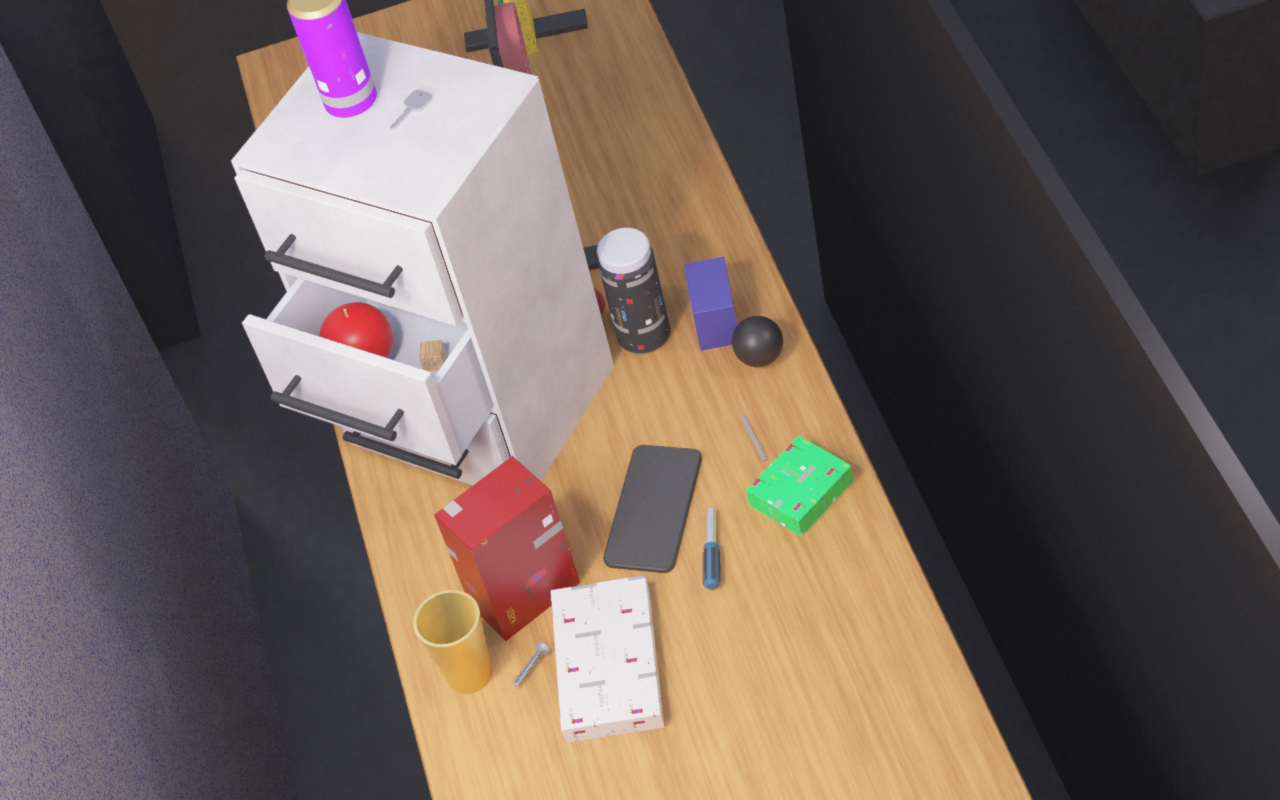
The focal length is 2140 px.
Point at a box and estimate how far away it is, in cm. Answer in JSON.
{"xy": [799, 485], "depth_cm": 221.1}
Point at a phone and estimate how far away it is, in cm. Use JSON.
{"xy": [653, 509], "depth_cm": 224.7}
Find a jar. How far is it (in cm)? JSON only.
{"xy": [633, 290], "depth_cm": 230.8}
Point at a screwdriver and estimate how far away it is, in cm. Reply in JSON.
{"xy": [711, 553], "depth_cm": 218.9}
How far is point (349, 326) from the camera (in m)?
2.189
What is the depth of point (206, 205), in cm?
392.8
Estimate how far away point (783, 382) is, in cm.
233.8
